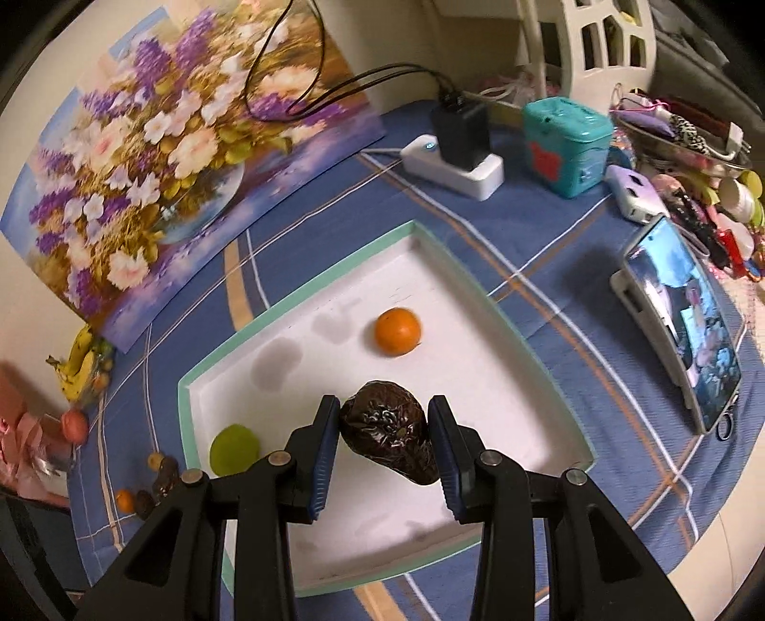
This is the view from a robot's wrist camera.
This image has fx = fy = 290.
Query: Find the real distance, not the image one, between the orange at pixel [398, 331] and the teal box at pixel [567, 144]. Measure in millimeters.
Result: 221 millimeters
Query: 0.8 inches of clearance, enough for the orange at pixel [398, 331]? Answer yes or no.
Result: No
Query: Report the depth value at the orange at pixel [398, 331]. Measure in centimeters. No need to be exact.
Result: 20 centimeters
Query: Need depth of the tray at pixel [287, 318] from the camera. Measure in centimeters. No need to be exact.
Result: 26 centimeters
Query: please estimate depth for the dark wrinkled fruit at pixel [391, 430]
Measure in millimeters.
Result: 103 millimeters
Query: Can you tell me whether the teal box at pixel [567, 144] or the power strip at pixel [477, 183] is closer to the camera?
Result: The teal box
